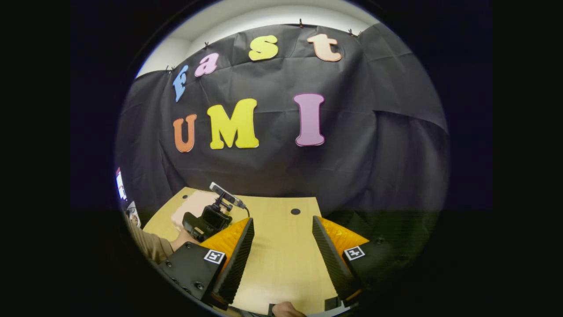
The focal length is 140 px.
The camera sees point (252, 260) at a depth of 48.7 cm.
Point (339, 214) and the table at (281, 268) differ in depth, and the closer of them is the table at (281, 268).
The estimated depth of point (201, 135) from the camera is 85.3 cm.
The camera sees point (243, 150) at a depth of 86.4 cm.
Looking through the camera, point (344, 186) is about 88.5 cm away.
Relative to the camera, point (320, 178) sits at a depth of 88.3 cm.
